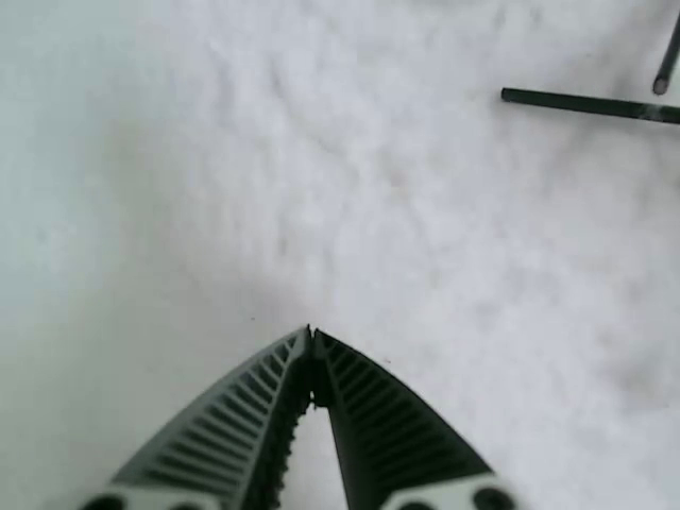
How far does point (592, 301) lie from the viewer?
0.140 metres

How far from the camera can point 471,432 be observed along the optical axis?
0.482ft

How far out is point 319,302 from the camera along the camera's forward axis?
0.523ft

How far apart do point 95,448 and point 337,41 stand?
0.554ft

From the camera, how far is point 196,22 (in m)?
0.175

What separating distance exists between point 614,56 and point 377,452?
131 millimetres

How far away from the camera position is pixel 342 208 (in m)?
0.159

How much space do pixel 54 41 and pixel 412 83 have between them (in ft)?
0.472

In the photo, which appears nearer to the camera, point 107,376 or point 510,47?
point 510,47

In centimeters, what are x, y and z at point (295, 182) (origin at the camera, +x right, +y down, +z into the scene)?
(-1.5, -2.5, 16.3)

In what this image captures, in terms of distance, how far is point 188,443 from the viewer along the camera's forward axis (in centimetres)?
8.6

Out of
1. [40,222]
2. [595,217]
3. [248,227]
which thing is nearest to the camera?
[595,217]

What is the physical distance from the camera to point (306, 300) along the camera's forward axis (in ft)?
0.527

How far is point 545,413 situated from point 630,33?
0.114 meters

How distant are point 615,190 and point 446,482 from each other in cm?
10.3

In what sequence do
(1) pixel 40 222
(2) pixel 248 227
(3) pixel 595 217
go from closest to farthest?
(3) pixel 595 217, (2) pixel 248 227, (1) pixel 40 222

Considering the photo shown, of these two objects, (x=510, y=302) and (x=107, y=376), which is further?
(x=107, y=376)

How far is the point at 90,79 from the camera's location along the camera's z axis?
0.606ft

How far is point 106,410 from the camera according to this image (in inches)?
6.94

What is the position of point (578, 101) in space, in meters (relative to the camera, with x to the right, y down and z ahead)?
(0.069, -0.045, 0.141)

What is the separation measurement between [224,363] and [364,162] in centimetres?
8.4

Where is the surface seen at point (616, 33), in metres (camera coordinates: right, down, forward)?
(0.081, -0.065, 0.141)

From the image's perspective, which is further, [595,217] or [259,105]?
[259,105]
